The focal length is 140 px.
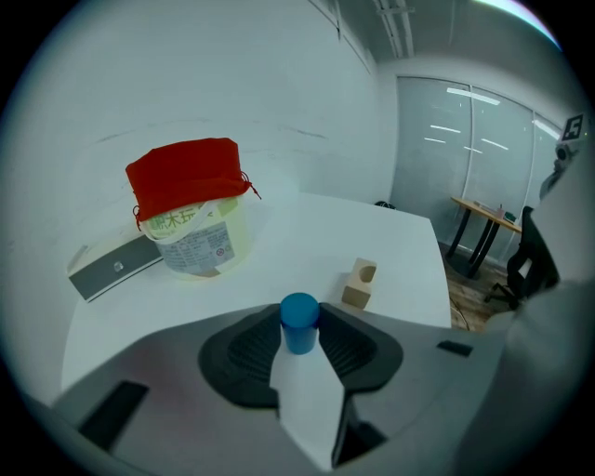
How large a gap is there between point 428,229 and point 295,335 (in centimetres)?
45.0

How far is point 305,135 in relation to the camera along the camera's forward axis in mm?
613

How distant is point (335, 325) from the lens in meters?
0.07

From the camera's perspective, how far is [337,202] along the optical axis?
0.52m

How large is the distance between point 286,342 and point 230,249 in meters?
0.15

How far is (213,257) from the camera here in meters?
0.18

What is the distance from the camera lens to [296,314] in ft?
0.32

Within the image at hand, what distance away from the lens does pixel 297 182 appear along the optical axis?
682 mm

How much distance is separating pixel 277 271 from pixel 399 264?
0.20m

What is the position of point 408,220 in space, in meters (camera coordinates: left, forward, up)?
(-0.345, 0.369, 0.049)

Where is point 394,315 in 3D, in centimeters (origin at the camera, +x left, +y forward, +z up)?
(-11.2, 13.0, -9.2)

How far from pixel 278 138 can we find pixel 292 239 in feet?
1.55

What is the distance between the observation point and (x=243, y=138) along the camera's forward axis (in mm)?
405

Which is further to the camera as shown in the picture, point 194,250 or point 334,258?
point 334,258

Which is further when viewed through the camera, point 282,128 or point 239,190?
point 282,128

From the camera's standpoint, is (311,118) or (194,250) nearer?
(194,250)

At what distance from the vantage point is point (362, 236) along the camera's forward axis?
29.1cm
